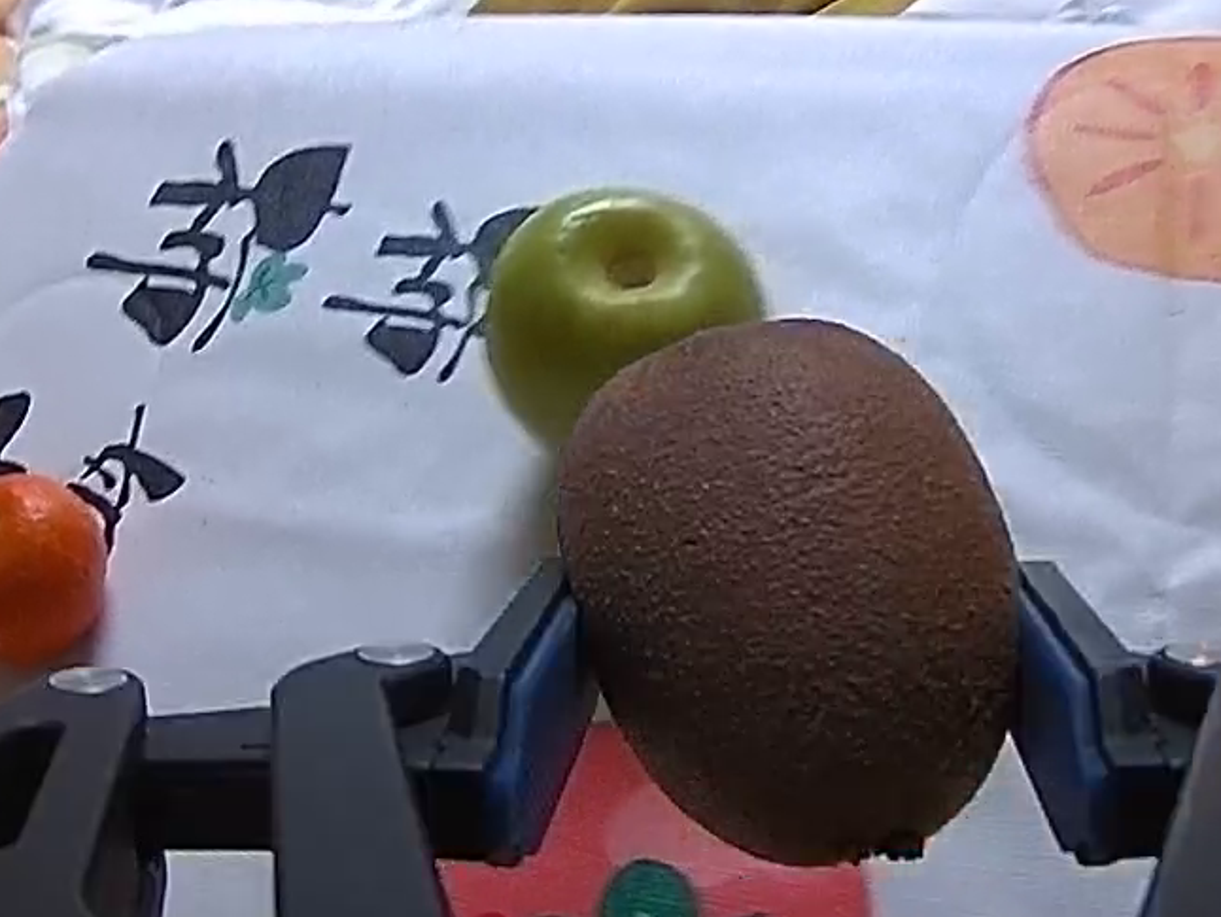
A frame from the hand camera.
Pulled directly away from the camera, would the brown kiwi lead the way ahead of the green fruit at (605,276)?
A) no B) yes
A) no
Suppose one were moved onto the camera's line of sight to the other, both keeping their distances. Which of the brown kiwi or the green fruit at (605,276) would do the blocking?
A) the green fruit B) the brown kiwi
B) the brown kiwi
